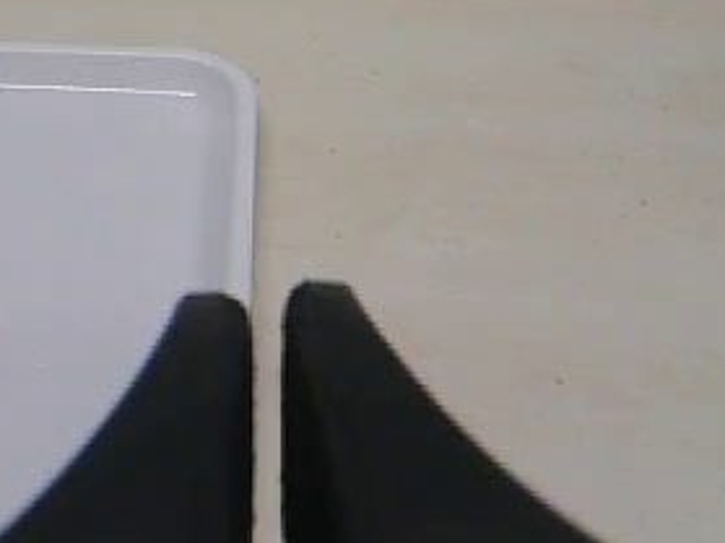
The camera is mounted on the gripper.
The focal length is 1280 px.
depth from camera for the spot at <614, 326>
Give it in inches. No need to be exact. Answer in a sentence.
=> The spot at <614, 326> has a depth from the camera of 15 inches.
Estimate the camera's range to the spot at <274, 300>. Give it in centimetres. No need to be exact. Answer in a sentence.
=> Relative to the camera, the spot at <274, 300> sits at a depth of 38 centimetres.
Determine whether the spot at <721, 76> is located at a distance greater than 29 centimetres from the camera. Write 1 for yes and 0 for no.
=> 1
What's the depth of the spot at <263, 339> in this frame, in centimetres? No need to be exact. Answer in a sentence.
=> The spot at <263, 339> has a depth from the camera of 37 centimetres.
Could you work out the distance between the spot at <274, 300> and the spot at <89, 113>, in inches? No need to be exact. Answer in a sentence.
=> Taking depth into account, the spot at <274, 300> and the spot at <89, 113> are 4 inches apart.
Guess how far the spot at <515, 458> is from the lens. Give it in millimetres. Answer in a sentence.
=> From where the picture was taken, the spot at <515, 458> is about 352 millimetres away.
